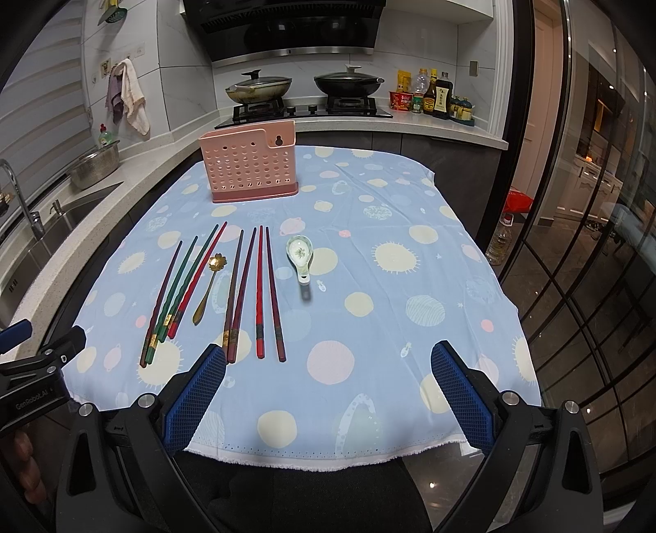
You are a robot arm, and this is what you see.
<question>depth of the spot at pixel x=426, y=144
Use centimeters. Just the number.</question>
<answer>87.8</answer>
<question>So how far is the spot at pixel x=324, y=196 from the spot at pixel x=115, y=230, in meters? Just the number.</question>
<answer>0.486</answer>
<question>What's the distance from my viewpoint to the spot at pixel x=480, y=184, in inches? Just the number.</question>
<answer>39.3</answer>
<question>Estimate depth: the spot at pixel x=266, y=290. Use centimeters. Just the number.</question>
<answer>30.9</answer>
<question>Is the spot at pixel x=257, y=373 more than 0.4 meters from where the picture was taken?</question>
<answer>No</answer>
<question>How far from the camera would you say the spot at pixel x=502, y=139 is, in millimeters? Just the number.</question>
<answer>861</answer>
